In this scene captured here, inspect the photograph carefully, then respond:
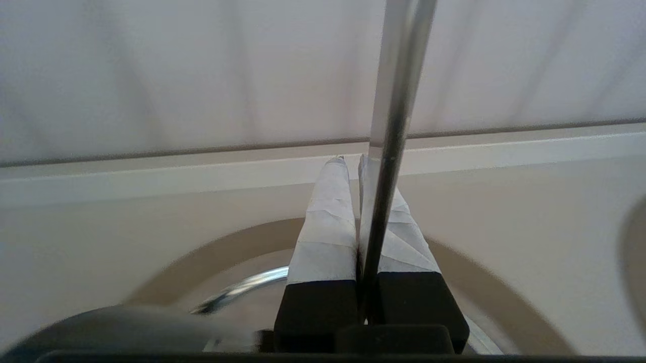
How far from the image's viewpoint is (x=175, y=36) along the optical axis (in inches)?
8.67

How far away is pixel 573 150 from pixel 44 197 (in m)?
0.463

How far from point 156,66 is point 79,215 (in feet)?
0.456

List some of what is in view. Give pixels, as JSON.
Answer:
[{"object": "utensil handle", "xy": [391, 125]}]

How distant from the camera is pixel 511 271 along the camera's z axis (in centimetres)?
23.2

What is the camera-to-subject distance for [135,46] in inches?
8.74

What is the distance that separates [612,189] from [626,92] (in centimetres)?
9.1

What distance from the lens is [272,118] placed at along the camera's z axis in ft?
0.895

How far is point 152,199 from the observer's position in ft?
0.903

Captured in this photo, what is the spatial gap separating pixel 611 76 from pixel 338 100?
9.42 inches

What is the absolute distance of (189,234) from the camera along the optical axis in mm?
252

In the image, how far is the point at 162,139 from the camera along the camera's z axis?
0.900 feet

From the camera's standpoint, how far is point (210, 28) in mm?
220

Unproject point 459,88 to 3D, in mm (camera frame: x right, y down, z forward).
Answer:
(114, -81, 273)

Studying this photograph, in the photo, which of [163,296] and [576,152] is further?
[576,152]

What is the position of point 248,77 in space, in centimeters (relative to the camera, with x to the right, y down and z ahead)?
(-5.6, -8.1, 24.6)

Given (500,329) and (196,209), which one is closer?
(500,329)
